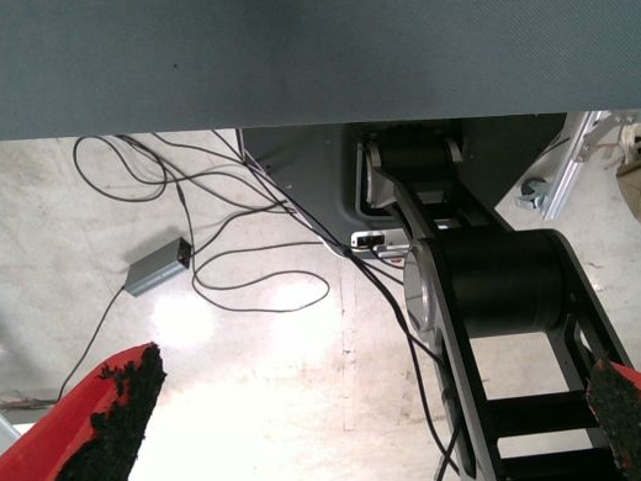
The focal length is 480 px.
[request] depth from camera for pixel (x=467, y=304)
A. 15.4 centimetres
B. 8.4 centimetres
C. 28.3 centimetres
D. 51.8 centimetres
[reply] D.
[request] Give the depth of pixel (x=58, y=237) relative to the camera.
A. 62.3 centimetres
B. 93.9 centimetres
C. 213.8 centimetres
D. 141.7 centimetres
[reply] D.
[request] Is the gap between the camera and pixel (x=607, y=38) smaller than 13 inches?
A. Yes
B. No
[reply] A.
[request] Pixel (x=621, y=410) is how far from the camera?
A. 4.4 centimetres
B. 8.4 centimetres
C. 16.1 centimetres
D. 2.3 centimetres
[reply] B.
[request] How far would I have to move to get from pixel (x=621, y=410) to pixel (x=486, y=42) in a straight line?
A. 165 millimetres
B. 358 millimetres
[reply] A.
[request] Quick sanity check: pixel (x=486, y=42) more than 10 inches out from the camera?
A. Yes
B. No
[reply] B.
